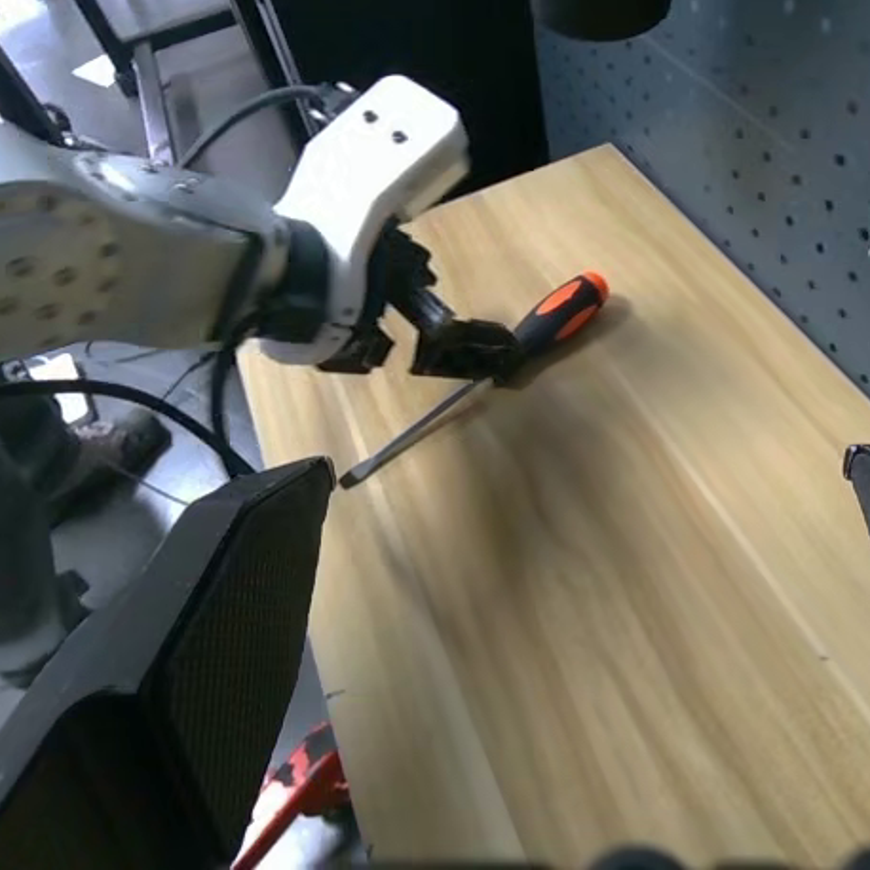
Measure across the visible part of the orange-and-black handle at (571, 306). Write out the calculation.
Real size ~ 6.2 cm
Endpoints: (518, 342), (607, 283)
Size in the image = sqrt((607 - 518)**2 + (342 - 283)**2) = 107 px
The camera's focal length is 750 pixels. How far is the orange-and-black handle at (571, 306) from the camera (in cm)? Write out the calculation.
Depth = focal length * real size / size in the image = 750 * 6.2 / 107 = 43.5 cm
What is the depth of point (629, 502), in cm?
35.4
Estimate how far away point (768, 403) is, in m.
0.378
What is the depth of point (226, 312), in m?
0.257
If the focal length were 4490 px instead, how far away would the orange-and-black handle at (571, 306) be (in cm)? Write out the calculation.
Depth = focal length * real size / size in the image = 4490 * 6.2 / 107 = 260.2 cm
